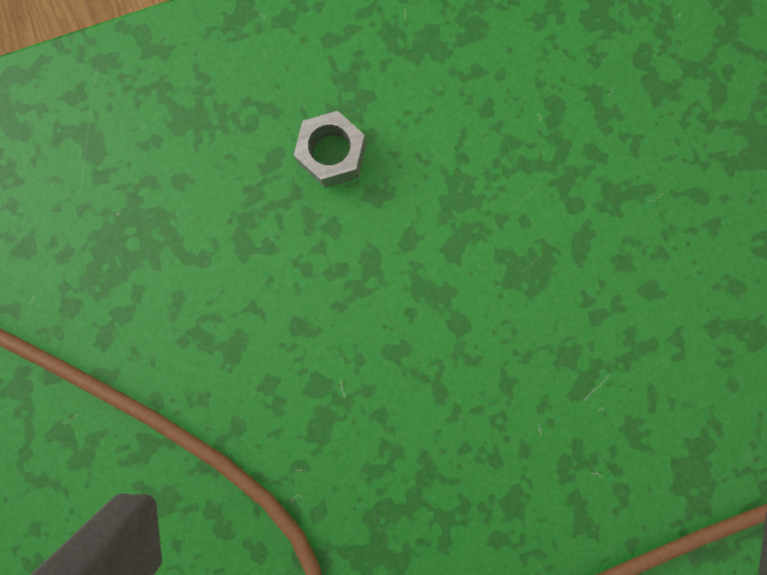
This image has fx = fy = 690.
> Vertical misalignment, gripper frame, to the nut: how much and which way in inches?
2.3 inches up.
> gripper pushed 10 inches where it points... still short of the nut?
Nope.
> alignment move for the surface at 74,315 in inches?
4.6 inches to the left, 0.2 inches up.
